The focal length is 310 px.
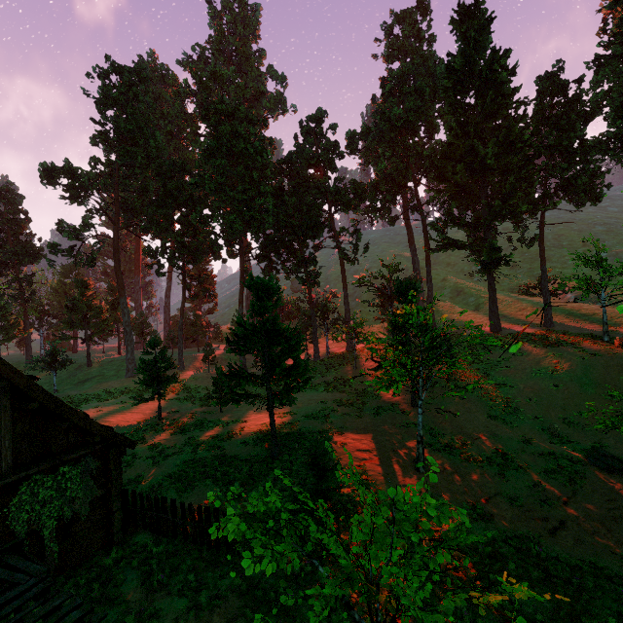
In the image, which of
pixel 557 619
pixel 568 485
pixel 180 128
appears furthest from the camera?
pixel 180 128

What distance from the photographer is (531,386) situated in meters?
20.8

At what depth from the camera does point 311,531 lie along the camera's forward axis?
11.5 feet

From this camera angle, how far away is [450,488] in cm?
1302

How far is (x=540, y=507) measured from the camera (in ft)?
39.1

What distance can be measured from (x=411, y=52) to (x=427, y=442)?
1839 inches

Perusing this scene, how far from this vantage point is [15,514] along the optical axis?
884 cm

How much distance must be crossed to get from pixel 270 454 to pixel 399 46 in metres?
51.3

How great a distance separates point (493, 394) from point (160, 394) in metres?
23.1

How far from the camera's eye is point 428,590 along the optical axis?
511cm

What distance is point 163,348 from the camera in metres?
23.9

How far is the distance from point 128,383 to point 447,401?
1249 inches

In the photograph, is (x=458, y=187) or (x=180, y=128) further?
(x=180, y=128)

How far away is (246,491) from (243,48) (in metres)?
62.8

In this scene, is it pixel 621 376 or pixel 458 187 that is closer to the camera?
pixel 621 376

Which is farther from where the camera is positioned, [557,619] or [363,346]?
[363,346]

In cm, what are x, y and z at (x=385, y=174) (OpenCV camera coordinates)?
(775, -1424, 3244)

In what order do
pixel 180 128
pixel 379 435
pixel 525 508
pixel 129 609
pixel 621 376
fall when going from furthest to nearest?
pixel 180 128, pixel 621 376, pixel 379 435, pixel 525 508, pixel 129 609

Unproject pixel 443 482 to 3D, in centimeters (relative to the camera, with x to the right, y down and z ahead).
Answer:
(566, 733, 1337)

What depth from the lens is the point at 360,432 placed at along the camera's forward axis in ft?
58.1

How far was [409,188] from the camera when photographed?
35.5 meters

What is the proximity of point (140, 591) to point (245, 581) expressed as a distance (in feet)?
10.4

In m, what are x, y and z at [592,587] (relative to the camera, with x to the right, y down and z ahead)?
(7.67, 7.54, 8.51)
